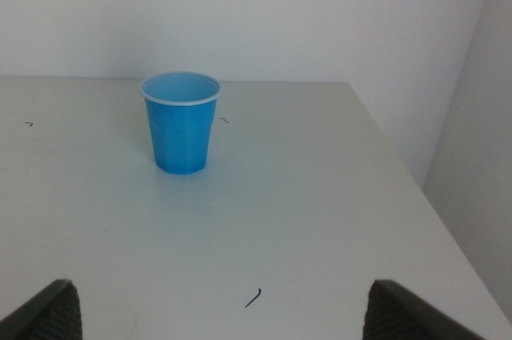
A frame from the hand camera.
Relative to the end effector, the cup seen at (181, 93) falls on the left.
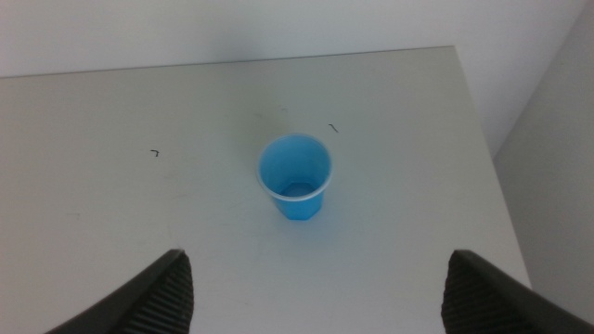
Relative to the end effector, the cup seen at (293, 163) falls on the left.
